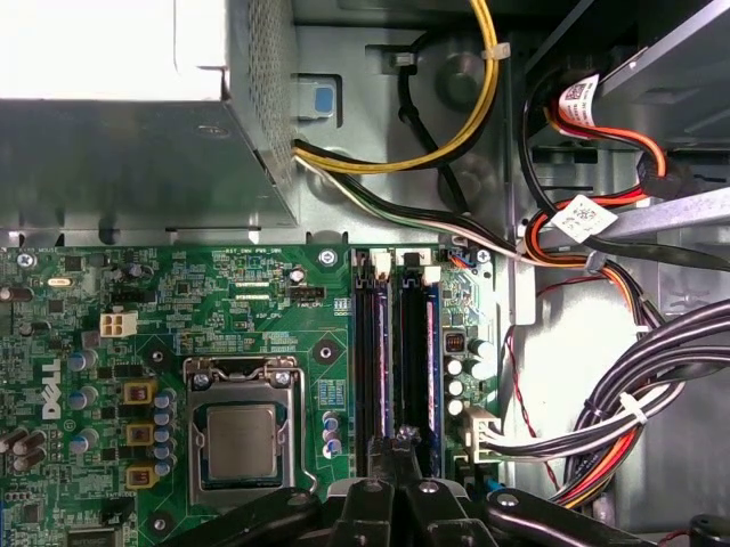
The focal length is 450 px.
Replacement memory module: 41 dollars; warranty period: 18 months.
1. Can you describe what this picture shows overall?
The inside of a desktop computer case is seen from above, with a green circuit board, a metal power supply box and bundles of coloured cables. A black gripper reaches in from the bottom edge, near the memory slots.
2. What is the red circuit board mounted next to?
The circuit board is green, not red.
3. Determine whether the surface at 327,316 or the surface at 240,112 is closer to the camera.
surface at 240,112
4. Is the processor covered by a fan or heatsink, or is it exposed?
The processor is exposed, with no fan or heatsink on top of it.
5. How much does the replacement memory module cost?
The replacement memory module costs 41 dollars.
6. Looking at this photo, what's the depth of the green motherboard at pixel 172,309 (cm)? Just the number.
20.2
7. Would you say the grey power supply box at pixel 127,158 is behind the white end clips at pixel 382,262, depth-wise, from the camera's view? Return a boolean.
False
